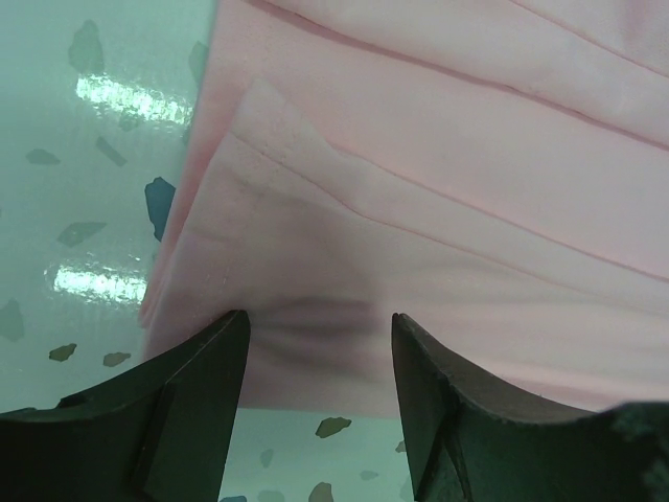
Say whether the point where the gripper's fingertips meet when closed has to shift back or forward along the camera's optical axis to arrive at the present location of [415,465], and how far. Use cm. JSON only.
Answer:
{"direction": "back", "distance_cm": 4.4}

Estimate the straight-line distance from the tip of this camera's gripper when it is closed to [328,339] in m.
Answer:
0.019

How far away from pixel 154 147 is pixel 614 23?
195 mm

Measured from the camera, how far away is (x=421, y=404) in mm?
97

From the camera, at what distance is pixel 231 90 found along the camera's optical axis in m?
0.139

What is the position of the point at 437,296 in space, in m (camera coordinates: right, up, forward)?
(0.041, -0.018, 0.175)

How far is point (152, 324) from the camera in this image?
14.4cm

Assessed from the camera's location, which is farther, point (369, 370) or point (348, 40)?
point (369, 370)

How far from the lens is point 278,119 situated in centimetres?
14.4

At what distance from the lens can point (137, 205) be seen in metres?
0.137

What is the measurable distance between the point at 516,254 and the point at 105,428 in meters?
0.170

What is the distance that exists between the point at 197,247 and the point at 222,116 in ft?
0.151

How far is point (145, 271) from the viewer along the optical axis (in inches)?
5.59

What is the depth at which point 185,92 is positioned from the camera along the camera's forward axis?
13.5 cm

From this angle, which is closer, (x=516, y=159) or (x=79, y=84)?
(x=79, y=84)

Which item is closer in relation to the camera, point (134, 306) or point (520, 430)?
point (520, 430)

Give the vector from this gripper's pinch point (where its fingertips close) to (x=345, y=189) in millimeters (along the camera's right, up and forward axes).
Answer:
(10, 49, 7)

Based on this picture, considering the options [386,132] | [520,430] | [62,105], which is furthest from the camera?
[386,132]

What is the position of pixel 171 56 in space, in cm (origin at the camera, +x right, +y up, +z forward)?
(-5.5, 6.5, 13.2)

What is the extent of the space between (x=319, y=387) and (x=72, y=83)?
13.8 centimetres

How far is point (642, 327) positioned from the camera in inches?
8.17

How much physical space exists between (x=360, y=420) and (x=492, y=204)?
0.110 m

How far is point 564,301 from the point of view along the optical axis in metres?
0.194

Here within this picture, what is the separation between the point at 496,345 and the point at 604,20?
14.9 centimetres

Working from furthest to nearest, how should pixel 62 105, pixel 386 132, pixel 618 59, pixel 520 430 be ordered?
pixel 618 59, pixel 386 132, pixel 62 105, pixel 520 430

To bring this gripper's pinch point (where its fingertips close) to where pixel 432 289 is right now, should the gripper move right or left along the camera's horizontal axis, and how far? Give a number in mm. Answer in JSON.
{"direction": "right", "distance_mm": 47}

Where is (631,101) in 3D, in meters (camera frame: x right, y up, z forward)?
(0.132, 0.069, 0.184)
